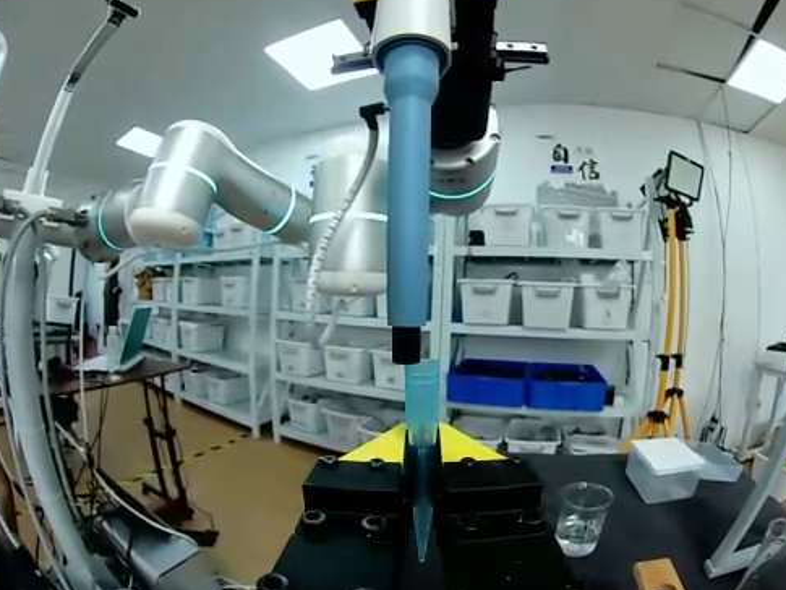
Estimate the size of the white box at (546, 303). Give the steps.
Real size ~ 22.9 cm
Opposite edges: (546, 282), (546, 328)
Apparent size = 328 - 282 = 46 px
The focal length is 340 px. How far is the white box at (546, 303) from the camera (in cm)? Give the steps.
Depth = focal length * real size / apparent size = 340 * 22.9 / 46 = 169.3 cm
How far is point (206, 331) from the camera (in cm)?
260.3
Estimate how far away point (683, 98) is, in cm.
163.9
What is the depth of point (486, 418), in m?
2.103
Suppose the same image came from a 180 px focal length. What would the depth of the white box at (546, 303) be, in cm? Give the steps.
Depth = focal length * real size / apparent size = 180 * 22.9 / 46 = 89.6 cm
